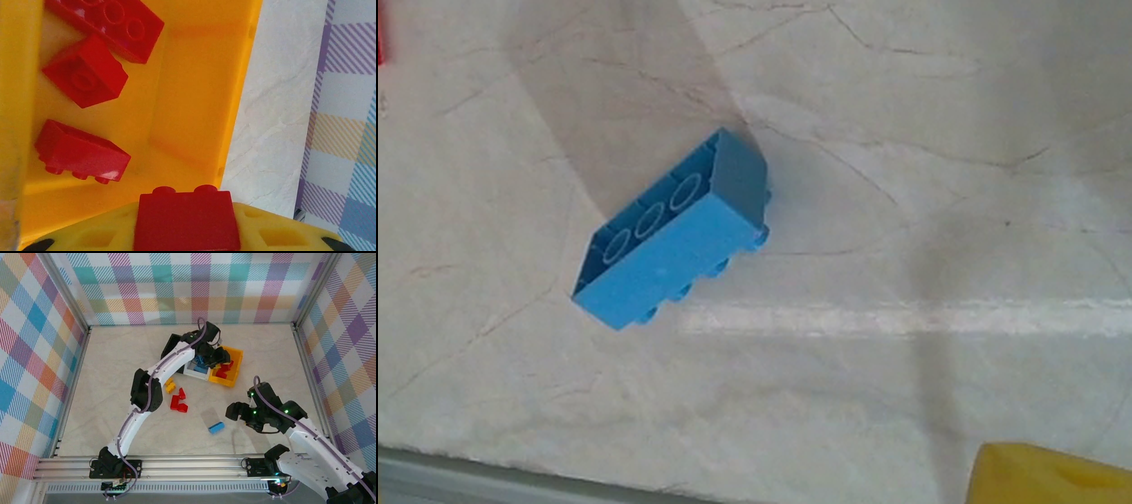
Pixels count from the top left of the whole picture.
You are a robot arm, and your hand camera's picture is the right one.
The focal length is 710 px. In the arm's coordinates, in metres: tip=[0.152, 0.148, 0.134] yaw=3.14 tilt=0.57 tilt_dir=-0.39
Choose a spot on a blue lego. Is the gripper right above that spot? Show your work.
Blue lego: at (671, 230)
Going straight down, the gripper lands at: (895, 240)
Gap right in the image ≈ -0.051 m
Gap up in the image ≈ 0.005 m
Image right, in the arm's axes = (cos(yaw), sin(yaw)) = (cos(3.14), sin(3.14)) = (-1.000, 0.002)
Image up, in the arm's axes = (-sin(yaw), cos(yaw)) = (-0.002, -1.000)
Move = gap right × image right + gap up × image up = -0.051 × (-1.000, 0.002) + 0.005 × (-0.002, -1.000) = (0.051, -0.005) m
New position = tip + move = (0.152, 0.148) + (0.051, -0.005) = (0.203, 0.143) m
Distance to move = √(0.051² + (-0.005)²) = 0.051 m
Lined up (within 0.02 m)? 0.051 ≥ 0.02, so no
